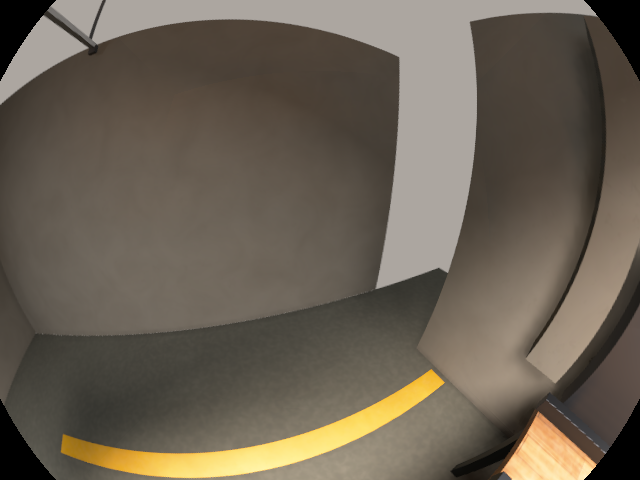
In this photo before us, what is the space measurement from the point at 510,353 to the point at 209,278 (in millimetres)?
2169

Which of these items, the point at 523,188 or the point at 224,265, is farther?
the point at 224,265

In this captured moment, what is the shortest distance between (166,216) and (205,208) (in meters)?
0.30

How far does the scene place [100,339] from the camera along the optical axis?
45.15 inches

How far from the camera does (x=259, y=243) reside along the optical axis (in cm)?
161.0

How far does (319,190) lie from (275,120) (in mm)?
633

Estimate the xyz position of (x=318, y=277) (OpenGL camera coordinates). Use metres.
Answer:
(-0.014, -0.348, -1.974)

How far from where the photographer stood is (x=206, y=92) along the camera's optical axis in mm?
1033

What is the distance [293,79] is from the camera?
1.22m

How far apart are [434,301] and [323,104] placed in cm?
227.5

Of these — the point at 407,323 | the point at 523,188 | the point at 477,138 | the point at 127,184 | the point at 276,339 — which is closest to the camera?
the point at 523,188

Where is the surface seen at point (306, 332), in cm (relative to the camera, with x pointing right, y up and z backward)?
(-11.8, -80.8, -176.0)

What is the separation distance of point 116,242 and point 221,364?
4.047ft

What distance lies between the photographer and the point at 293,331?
1.76 m

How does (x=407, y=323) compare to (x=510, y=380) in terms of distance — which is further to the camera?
(x=407, y=323)

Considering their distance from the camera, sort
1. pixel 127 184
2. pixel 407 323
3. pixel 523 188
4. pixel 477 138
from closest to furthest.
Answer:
pixel 523 188
pixel 477 138
pixel 127 184
pixel 407 323

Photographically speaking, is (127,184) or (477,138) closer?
(477,138)

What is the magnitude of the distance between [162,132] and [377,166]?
1714mm

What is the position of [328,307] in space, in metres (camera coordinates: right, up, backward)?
(0.085, -0.677, -2.087)

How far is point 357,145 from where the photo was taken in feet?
5.33

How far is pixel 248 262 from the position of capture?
1630 millimetres

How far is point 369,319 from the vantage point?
1.93 metres

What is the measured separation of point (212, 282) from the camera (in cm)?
155.8
